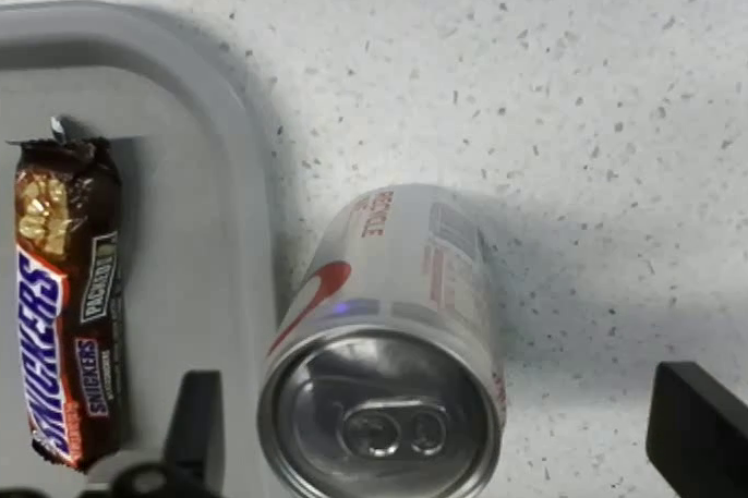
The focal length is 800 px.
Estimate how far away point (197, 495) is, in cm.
10.8
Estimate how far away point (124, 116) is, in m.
0.262
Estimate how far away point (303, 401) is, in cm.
17.9
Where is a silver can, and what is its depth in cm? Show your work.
Pixel: (379, 413)
Opposite edges: (276, 338), (501, 373)
Apparent size = √((501 - 276)² + (373 - 338)²) = 228 px
Real size ≈ 5.0 cm
Depth = focal length · real size / apparent size = 800 · 5.0 / 228 = 17.5 cm
